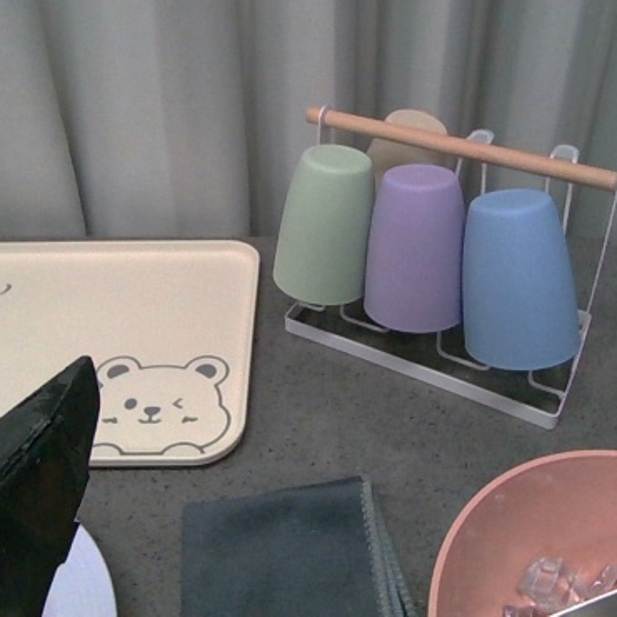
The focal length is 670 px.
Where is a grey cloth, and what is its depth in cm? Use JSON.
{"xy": [302, 551], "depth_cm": 37.9}
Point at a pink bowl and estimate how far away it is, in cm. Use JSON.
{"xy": [596, 509], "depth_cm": 34.0}
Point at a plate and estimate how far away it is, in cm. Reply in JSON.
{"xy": [80, 592], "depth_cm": 34.3}
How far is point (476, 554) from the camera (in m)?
0.311
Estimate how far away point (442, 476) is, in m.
0.437
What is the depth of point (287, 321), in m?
0.565
